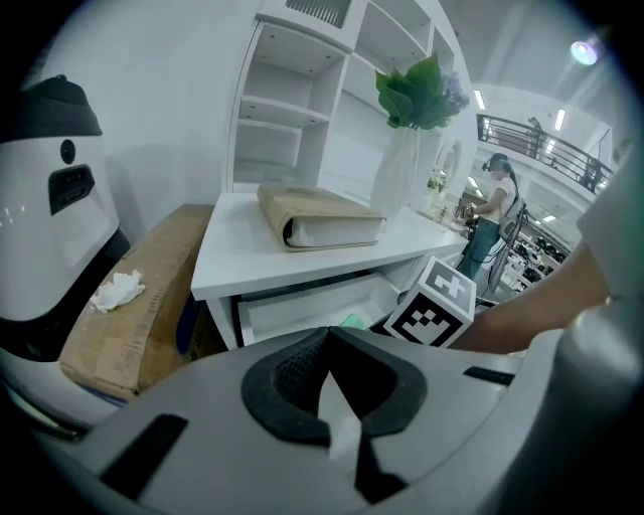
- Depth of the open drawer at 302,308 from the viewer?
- Estimated at 28.9 centimeters.
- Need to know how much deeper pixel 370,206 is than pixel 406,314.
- About 16.3 centimeters further away.
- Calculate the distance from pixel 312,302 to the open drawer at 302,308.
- roughly 2.3 centimeters
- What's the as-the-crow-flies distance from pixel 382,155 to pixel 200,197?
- ~97.5 centimeters
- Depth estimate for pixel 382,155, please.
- I'd say 78.5 centimeters.
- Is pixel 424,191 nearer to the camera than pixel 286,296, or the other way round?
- Pretty sure it's pixel 286,296.
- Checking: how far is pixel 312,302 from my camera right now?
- It's about 29.5 centimeters away.
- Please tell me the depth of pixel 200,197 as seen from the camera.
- I'd estimate 49.3 centimeters.
